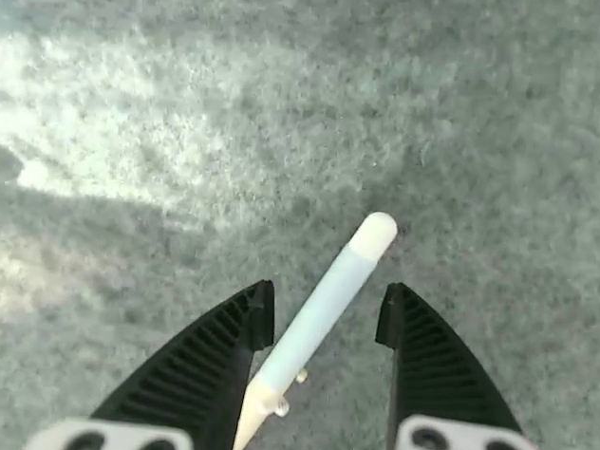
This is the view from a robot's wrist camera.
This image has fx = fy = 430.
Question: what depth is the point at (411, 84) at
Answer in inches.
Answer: 5.1 in

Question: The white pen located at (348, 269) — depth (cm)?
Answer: 13.9 cm

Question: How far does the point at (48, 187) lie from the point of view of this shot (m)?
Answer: 0.142 m

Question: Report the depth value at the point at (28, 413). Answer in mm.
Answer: 165 mm

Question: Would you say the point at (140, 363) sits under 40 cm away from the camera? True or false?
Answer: true

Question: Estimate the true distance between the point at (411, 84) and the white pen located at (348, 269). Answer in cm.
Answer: 6.1 cm

